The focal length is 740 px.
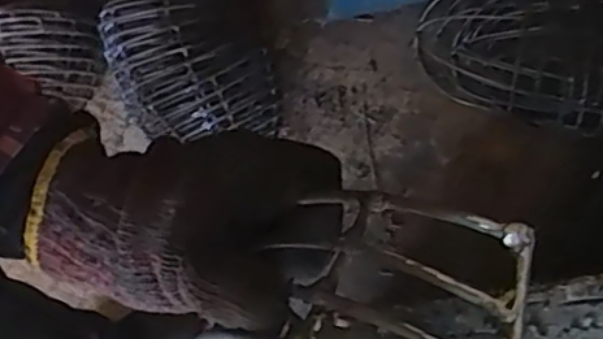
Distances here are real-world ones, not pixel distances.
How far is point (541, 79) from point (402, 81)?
231 mm

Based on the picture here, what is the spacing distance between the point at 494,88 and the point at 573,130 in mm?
145

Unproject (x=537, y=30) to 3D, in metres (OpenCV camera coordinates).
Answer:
(0.347, -0.205, 1.076)

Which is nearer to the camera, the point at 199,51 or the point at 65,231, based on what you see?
the point at 65,231

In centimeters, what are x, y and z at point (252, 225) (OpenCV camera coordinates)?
(-2.0, 2.3, 30.3)

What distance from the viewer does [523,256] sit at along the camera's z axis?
0.24 m

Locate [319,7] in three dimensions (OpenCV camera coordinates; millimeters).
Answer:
(29, -271, 1229)

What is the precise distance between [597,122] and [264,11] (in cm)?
56.4

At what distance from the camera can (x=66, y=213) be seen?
31.1cm

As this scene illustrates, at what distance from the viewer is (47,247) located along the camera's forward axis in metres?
0.32

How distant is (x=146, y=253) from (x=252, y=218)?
0.148ft

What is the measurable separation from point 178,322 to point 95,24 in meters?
0.47

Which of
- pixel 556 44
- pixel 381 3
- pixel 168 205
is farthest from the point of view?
pixel 381 3

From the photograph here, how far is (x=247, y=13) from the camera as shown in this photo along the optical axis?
4.038ft

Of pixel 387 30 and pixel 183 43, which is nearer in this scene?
pixel 183 43

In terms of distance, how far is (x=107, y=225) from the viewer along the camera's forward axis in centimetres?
31.0

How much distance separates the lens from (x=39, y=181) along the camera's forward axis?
310 millimetres

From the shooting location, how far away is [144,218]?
0.31m

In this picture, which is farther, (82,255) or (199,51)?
(199,51)

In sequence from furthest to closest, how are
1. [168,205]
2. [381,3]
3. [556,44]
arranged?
[381,3]
[556,44]
[168,205]

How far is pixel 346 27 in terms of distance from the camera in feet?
4.06

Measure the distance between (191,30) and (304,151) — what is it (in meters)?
0.81

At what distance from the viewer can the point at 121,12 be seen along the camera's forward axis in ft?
3.72
